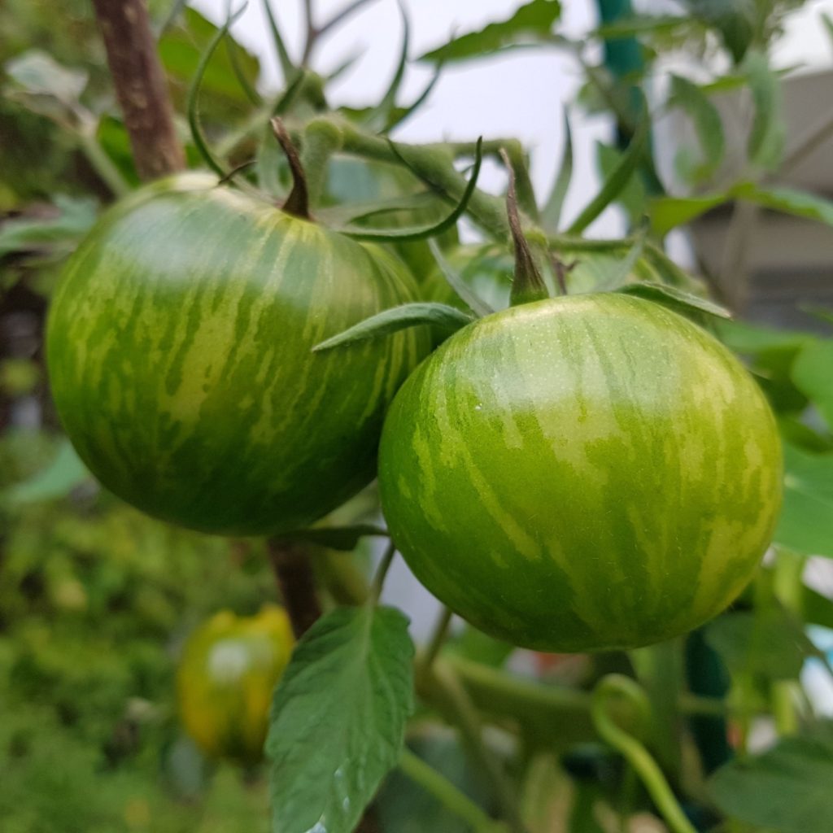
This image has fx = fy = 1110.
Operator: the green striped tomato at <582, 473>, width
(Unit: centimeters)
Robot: 5.8 centimeters
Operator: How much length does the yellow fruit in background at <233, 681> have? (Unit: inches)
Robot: 1.8 inches
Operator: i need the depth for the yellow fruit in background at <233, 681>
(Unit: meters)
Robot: 0.315 meters
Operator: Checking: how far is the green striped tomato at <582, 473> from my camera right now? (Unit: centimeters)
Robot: 15.6 centimeters
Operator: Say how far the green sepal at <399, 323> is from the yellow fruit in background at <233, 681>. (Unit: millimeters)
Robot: 174 millimeters
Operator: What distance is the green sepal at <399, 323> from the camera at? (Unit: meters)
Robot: 0.175 meters
